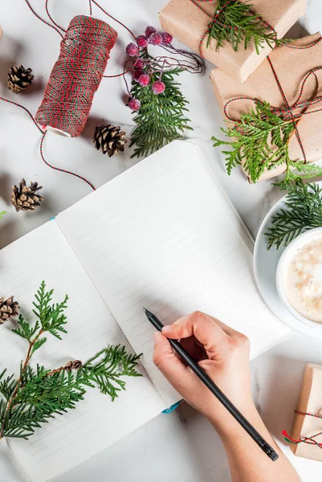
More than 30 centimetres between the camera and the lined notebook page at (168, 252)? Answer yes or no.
yes

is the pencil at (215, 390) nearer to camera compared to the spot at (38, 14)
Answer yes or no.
yes

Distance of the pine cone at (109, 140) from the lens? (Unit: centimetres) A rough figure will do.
Its depth is about 62 centimetres.

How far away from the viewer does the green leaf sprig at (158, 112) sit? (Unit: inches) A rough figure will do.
It's roughly 24 inches from the lens.

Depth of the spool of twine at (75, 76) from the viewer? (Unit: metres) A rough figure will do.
Around 0.60 metres.

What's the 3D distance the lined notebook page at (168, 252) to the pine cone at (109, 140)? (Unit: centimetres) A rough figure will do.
That's roughly 12 centimetres.

